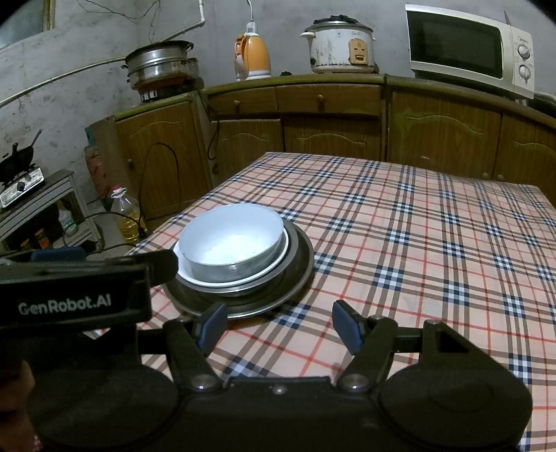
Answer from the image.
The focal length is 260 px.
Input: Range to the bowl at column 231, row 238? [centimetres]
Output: The depth is 35.4 cm.
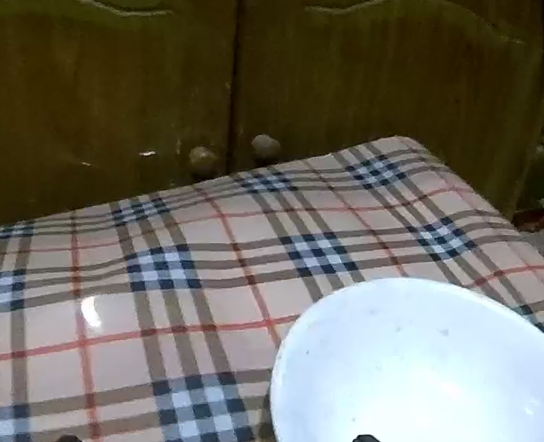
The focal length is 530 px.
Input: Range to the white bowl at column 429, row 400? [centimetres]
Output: The depth is 23.4 cm.
